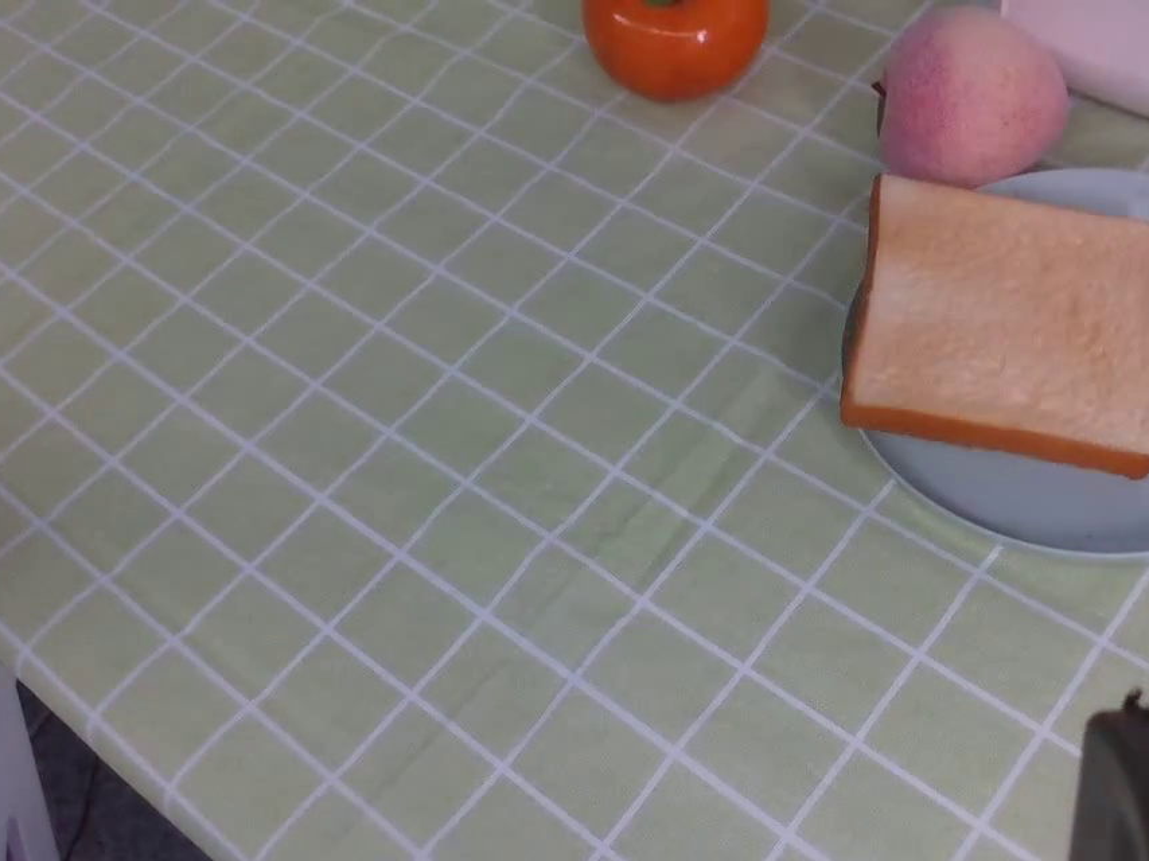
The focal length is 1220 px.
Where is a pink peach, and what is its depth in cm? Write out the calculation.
Location: (973, 119)
Opposite edges: (885, 93), (1067, 102)
Span in the image = sqrt((1067 - 885)^2 + (102 - 93)^2) = 182 px
Real span: about 7.5 cm
Distance = focal length * real span / span in the image = 1220 * 7.5 / 182 = 50.3 cm
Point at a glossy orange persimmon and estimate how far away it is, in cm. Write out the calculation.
Location: (674, 49)
Opposite edges: (592, 51), (756, 51)
Span in the image = 756 - 592 = 164 px
Real span: about 7.9 cm
Distance = focal length * real span / span in the image = 1220 * 7.9 / 164 = 58.8 cm
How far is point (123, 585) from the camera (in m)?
0.506
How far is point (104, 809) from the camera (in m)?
1.368
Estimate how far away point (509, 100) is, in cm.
63.8
